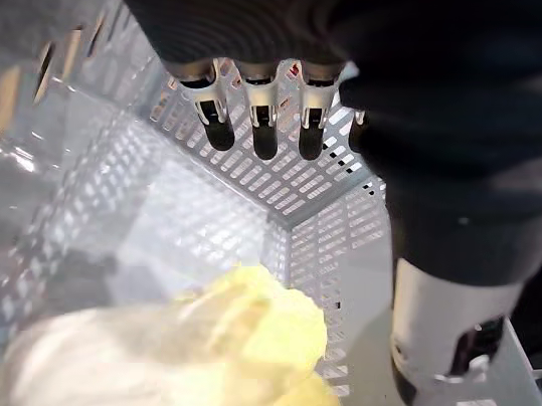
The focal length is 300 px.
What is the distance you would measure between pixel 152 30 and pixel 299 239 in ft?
1.077

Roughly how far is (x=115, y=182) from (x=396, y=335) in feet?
0.945

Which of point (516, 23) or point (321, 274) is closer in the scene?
point (516, 23)

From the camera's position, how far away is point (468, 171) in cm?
5.8

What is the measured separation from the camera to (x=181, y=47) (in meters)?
0.101

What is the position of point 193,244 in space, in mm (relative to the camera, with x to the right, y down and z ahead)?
(-81, 45, 329)

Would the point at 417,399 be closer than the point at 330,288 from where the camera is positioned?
Yes

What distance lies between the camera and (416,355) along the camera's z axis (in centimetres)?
9.0

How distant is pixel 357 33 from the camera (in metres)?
0.059

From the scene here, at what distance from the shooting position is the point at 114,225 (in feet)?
0.945

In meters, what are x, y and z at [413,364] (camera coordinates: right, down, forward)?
(0.047, 0.053, 0.092)

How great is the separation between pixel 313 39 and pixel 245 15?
17mm

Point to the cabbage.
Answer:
(170, 380)

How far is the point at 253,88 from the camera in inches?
6.41

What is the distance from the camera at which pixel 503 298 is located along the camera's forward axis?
7.2 centimetres

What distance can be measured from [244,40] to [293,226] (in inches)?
13.66

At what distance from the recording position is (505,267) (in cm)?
6.7

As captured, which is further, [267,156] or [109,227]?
[109,227]
